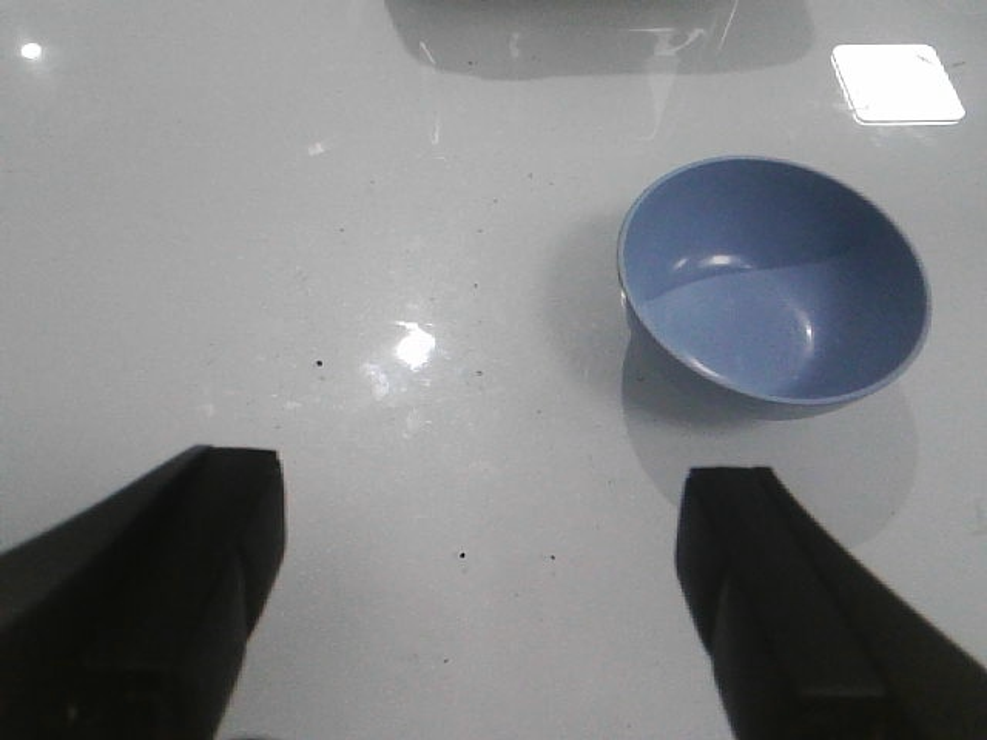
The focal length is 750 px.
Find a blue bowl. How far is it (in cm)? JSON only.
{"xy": [768, 276], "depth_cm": 39.1}
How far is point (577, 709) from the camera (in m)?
0.290
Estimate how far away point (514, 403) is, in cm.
35.7
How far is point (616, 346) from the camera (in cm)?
37.6
